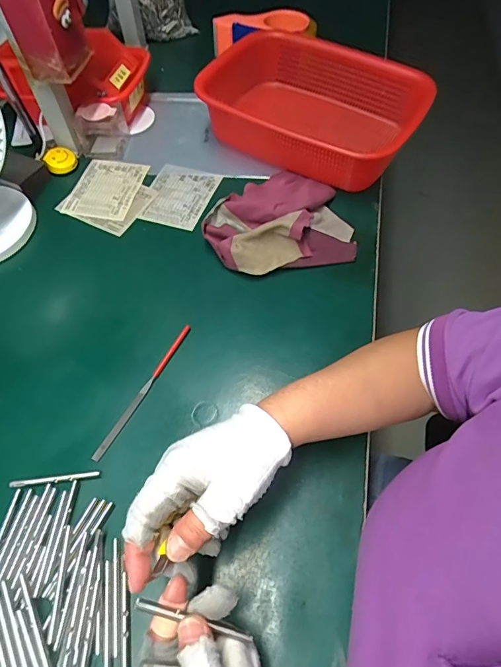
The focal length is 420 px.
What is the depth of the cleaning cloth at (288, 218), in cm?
51.5
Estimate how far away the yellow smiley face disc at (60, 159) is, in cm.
60.0
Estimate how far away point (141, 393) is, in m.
0.42
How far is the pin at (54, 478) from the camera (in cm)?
37.3
